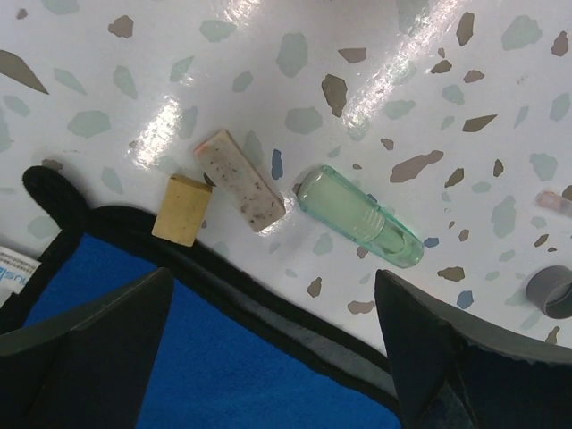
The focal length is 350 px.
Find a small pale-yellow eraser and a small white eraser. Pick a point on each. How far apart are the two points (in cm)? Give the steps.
Small pale-yellow eraser: pixel (183, 207), depth ~ 17.7 cm
Small white eraser: pixel (221, 158), depth ~ 16.9 cm
Offset in the image plane ~ 3.1 cm
Depth offset = 17.7 - 16.9 = 0.8 cm
Total distance = sqrt(offset in the image plane**2 + depth offset**2) = sqrt(3.1**2 + 0.8**2) = 3.2 cm
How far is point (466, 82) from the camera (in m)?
0.175
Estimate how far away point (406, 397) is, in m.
0.109
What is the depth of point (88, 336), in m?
0.084
